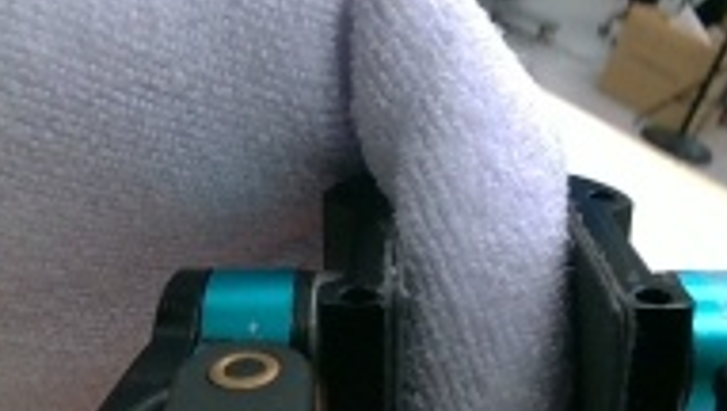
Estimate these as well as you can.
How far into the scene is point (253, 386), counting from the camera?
Approx. 7 centimeters

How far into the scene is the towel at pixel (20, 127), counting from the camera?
Approx. 10 centimeters

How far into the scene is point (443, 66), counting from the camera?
Approx. 9 centimeters

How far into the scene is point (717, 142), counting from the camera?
Approx. 320 centimeters

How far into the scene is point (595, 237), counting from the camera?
Approx. 9 centimeters

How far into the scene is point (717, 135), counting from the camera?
Approx. 329 centimeters

